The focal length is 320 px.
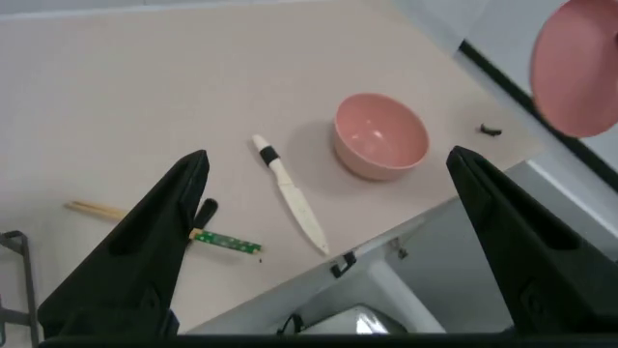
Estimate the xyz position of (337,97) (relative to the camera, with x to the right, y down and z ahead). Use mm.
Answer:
(59, -150, 609)

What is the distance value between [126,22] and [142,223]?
68.4cm

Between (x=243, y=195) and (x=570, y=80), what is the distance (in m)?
0.45

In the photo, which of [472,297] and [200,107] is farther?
[472,297]

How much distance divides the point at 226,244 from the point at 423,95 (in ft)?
1.73

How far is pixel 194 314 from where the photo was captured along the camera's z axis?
1.111 ft

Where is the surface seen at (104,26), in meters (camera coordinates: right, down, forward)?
(-0.379, -0.279, 0.596)

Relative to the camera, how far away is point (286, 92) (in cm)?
58.5

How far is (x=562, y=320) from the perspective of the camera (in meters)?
0.07

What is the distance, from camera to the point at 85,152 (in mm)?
429

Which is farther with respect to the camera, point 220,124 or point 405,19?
point 405,19

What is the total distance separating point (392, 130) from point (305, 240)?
24.2 centimetres

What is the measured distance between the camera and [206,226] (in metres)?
0.40

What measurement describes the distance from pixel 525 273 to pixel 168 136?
47.7 cm

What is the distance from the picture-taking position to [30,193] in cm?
38.1

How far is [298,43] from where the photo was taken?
2.270ft

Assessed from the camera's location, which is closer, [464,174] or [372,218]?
[464,174]

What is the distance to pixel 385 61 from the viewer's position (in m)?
0.73

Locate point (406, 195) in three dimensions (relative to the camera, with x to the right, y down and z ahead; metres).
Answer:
(0.155, 0.032, 0.497)

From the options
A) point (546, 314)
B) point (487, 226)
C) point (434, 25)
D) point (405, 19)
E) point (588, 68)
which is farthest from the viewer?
point (434, 25)

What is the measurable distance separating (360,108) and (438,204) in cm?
19.7

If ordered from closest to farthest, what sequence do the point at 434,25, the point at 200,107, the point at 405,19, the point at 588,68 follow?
the point at 588,68
the point at 200,107
the point at 405,19
the point at 434,25

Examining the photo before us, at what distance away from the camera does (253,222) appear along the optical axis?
16.41 inches
